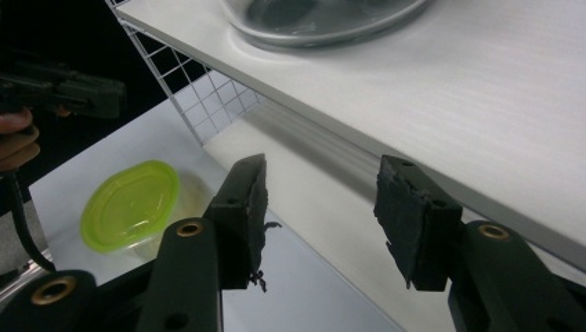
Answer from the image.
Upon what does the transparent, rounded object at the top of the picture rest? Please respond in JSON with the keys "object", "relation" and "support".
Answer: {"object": "transparent rounded object", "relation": "on", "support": "white shelf"}
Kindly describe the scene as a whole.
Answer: Two dark gripper jaws extend into view before a white shelf unit with a white wire grid at its side. A clear, rounded object stands on the upper shelf, while a container with a lime-green lid sits on a pale surface at the lower left. At the left edge, part of a person's hand is visible beside another dark device, against a dark background.
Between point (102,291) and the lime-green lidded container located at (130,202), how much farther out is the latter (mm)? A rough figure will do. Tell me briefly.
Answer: Around 243 millimetres, I think.
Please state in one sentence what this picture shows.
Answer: The picture shows the dark jaws of a gripper in front of a white shelf unit, with a container with a lime-green lid to the left and a transparent rounded object above.
